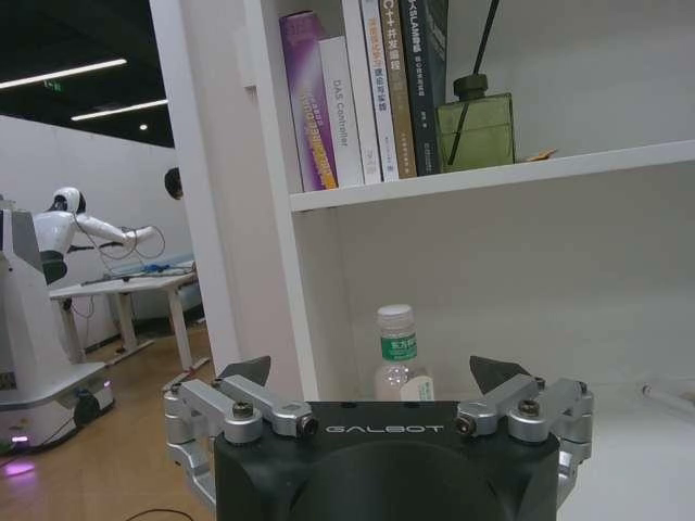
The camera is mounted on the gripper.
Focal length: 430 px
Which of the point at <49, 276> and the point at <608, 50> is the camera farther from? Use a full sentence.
Comparing the point at <608, 50> and the point at <49, 276>, the more distant object is the point at <49, 276>.
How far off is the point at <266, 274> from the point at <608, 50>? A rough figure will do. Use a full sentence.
From the point at <608, 50> to the point at <266, 274> it is 61 centimetres.
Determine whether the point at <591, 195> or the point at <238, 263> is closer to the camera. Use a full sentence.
Between the point at <591, 195> and the point at <238, 263>, the one closer to the camera is the point at <591, 195>.
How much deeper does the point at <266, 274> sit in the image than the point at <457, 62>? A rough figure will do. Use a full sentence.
The distance from the camera to the point at <266, 274> minus the distance to the point at <457, 62> comes out to 12 centimetres.
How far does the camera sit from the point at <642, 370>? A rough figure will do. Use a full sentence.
In camera coordinates, the point at <642, 370> has a depth of 65 centimetres.
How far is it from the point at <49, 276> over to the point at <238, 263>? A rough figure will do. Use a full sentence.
The distance separating the point at <49, 276> and the point at <238, 263> is roughly 228 centimetres.
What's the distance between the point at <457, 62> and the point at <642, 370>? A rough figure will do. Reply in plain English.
Straight-line distance, the point at <457, 62> to the point at <642, 370>: 54 centimetres.
